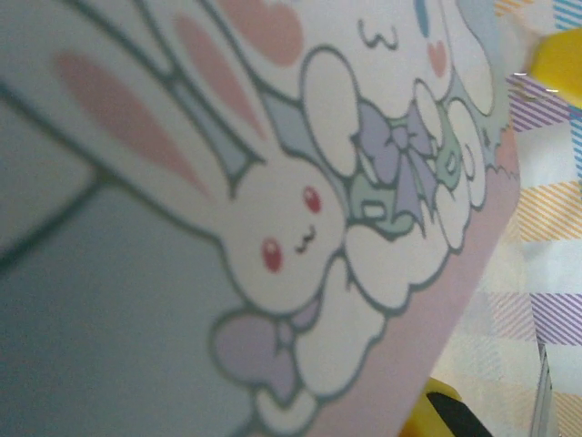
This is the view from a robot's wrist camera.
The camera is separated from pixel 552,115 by 21 in.
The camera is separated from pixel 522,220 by 23 in.
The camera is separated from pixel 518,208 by 23 in.
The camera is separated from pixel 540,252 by 22 in.
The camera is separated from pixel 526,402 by 17 in.
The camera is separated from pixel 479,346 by 12 in.
